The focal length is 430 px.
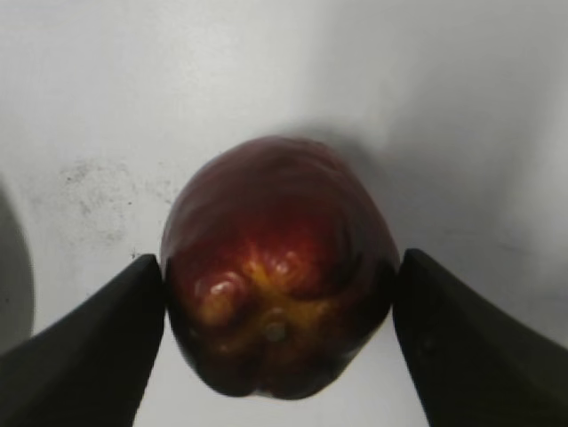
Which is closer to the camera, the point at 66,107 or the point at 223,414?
the point at 66,107

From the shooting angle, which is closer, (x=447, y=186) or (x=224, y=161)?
(x=224, y=161)

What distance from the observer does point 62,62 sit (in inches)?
6.14

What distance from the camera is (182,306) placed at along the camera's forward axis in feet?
0.33

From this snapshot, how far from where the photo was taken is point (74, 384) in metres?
0.07

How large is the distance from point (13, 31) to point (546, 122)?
0.19 meters

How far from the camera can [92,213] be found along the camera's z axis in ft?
0.58

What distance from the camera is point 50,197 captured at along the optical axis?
0.572 feet

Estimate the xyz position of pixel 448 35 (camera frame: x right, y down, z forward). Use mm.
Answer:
(55, -59, 144)

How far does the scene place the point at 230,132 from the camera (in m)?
0.16

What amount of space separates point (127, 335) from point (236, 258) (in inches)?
1.10

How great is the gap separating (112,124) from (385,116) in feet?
0.33

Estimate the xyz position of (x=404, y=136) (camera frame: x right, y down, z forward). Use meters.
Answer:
(0.043, -0.028, 0.157)

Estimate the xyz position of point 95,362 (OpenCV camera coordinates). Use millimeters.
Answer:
(-33, 26, 78)

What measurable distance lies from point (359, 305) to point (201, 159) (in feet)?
0.29

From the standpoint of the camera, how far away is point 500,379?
74 mm

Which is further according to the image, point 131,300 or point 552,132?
point 552,132

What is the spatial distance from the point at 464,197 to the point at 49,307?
177 millimetres

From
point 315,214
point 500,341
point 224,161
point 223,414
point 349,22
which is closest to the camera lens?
point 500,341

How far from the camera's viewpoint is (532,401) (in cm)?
6.6

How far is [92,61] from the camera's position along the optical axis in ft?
0.51

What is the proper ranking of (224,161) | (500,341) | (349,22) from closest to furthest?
(500,341) → (224,161) → (349,22)
